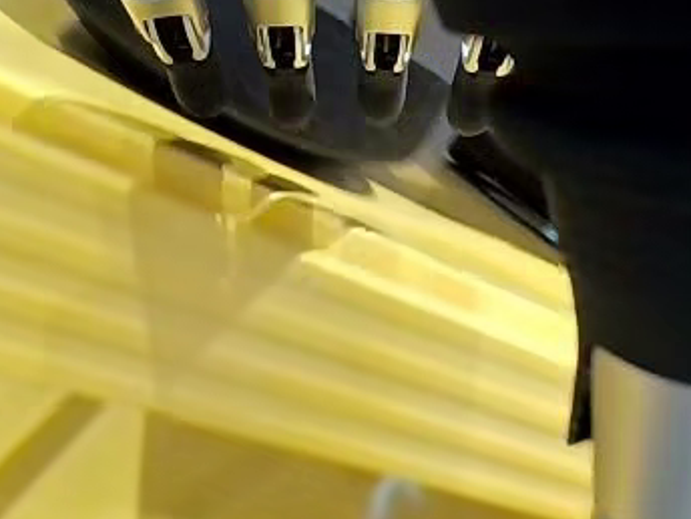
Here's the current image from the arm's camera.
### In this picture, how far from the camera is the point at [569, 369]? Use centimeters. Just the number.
15.5

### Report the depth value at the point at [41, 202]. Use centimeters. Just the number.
10.9

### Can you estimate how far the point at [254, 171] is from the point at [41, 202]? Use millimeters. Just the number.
77

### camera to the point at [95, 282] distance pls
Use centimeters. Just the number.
11.4

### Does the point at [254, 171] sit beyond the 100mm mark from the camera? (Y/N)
Y

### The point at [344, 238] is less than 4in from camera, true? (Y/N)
N

